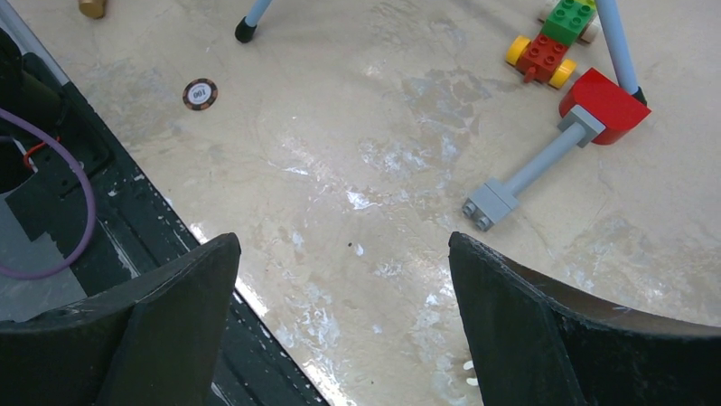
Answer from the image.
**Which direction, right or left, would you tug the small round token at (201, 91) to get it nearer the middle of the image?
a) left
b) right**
b

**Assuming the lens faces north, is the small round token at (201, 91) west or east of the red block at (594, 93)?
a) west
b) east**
a

